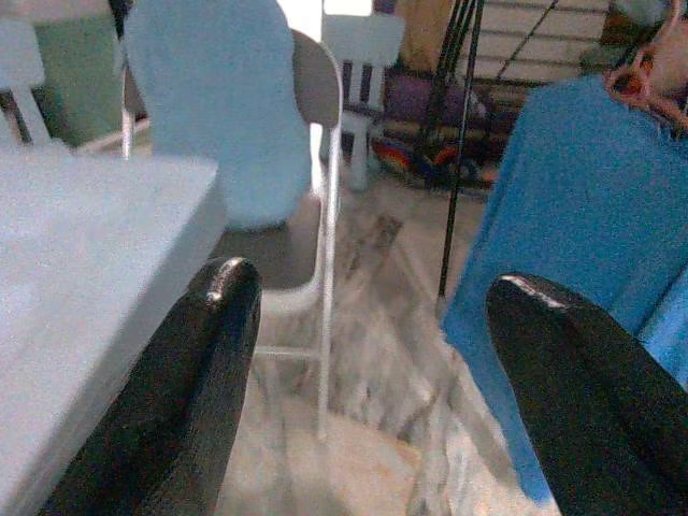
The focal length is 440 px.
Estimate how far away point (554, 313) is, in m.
0.08
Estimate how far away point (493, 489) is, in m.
0.87
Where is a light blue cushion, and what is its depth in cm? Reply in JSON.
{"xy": [209, 59], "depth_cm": 74.2}
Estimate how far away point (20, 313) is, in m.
0.18
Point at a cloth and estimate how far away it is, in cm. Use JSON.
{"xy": [586, 212], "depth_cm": 60.6}
